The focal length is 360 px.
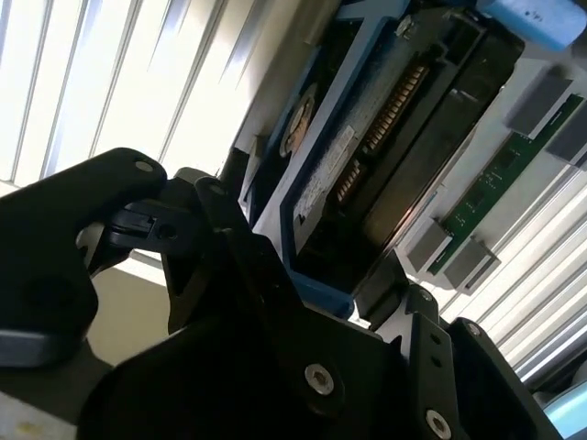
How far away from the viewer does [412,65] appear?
0.251 ft

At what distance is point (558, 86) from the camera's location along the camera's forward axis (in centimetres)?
20.3

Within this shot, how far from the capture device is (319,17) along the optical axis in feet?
0.620

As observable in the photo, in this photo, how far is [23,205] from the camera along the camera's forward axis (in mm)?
71

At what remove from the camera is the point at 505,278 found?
0.297 meters

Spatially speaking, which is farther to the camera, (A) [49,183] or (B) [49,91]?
(B) [49,91]

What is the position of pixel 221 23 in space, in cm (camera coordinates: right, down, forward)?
(-3.9, -10.7, 19.8)

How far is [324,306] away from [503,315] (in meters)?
0.288

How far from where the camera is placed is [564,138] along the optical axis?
0.226 meters

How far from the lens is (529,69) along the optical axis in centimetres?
21.2

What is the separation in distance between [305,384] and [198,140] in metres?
0.193

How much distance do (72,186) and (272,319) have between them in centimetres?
5.4

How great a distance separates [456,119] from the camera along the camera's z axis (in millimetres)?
75

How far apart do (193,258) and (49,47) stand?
181mm

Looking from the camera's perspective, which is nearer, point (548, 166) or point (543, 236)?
point (548, 166)

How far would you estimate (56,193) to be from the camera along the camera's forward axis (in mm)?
78

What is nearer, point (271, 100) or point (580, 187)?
point (271, 100)

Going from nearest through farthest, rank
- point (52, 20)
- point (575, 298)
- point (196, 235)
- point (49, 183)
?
point (49, 183), point (196, 235), point (52, 20), point (575, 298)

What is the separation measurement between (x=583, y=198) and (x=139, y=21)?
317 millimetres

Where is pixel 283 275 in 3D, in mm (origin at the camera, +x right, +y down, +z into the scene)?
(-2, 14, 89)

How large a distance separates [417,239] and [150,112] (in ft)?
0.648

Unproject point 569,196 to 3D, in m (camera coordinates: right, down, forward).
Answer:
(0.201, -0.016, 0.260)

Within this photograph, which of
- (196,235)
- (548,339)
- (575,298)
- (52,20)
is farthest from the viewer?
(548,339)
